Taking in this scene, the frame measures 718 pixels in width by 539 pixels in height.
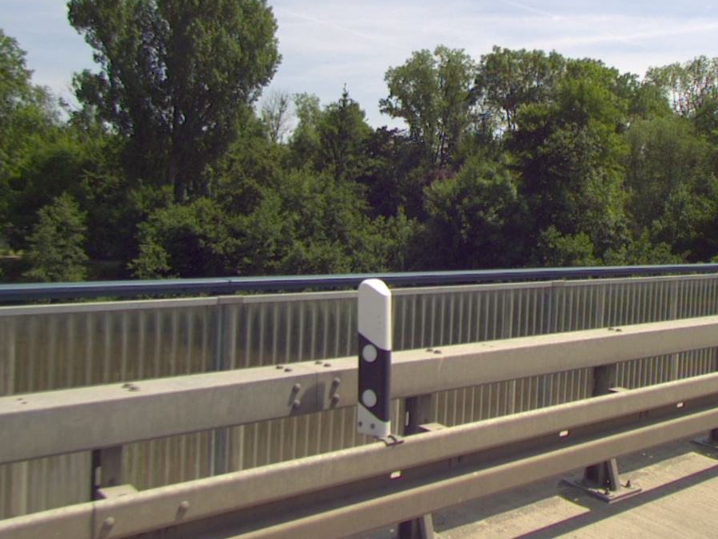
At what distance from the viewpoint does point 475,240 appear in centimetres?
6059

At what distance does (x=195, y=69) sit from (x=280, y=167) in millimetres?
14909

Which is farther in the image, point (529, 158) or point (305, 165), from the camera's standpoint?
point (305, 165)

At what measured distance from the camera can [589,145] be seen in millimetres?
63276

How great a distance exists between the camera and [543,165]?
66.9 metres

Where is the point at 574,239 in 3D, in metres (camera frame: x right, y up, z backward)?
(15.36, 2.09, -55.60)

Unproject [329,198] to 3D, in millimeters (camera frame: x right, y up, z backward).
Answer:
(-2446, 5908, -68480)

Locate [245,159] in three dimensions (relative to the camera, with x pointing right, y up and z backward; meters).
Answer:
(-10.53, 9.98, -74.60)

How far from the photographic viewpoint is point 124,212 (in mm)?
76325

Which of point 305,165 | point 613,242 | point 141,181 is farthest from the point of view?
point 141,181

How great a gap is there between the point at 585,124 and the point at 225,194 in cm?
3314

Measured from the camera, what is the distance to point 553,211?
201 ft

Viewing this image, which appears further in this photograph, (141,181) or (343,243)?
(141,181)

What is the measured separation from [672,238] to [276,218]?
31129mm

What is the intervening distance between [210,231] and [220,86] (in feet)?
55.0

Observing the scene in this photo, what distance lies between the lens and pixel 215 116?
3146 inches

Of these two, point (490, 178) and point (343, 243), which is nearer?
point (490, 178)

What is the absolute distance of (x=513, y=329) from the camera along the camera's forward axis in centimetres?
504

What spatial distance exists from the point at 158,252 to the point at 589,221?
3710 centimetres

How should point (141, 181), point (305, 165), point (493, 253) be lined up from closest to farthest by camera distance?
point (493, 253) < point (305, 165) < point (141, 181)

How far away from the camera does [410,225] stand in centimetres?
7515

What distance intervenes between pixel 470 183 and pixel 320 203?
12.9 metres

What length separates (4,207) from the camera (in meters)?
79.9
